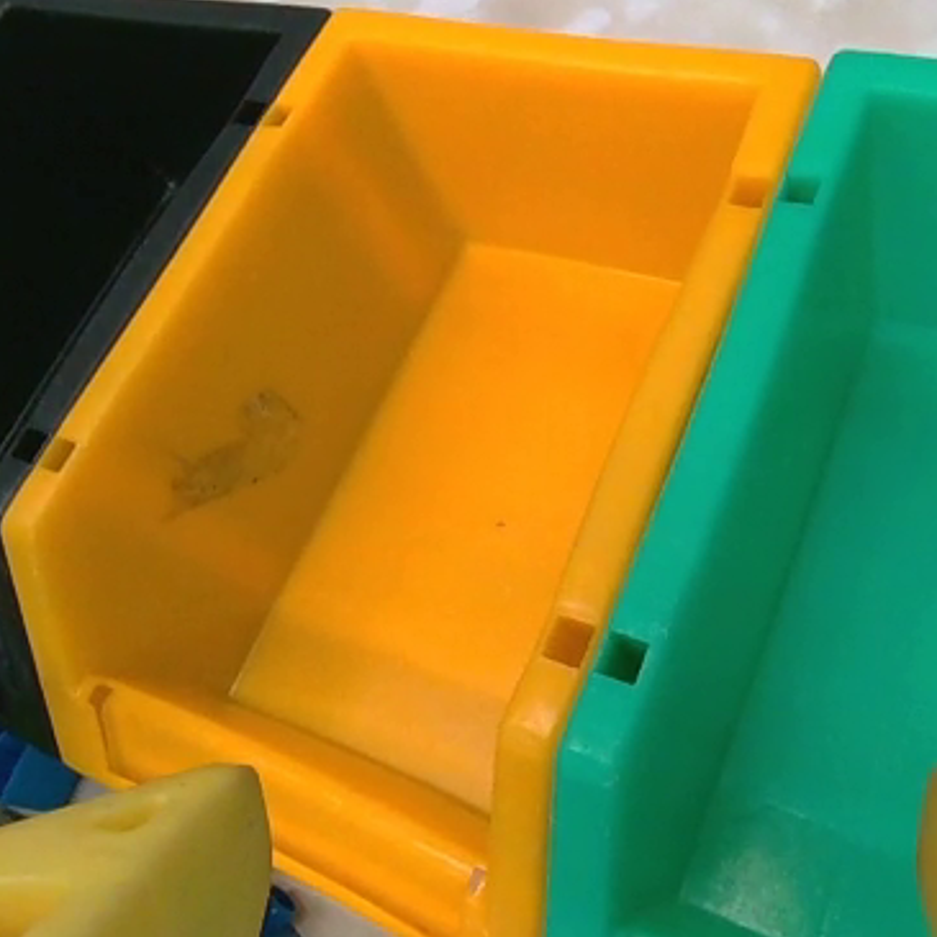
### Drag the orange bin @ (322, 532) horizontally toward the nearest side edge of the frame. Which of its sides is at the front, left or right?
[A] right
[B] left
[B]

### To get the orange bin @ (322, 532) out of the picture by the shortest sideways route, do I slide it left or right?
[A] left
[B] right
[A]

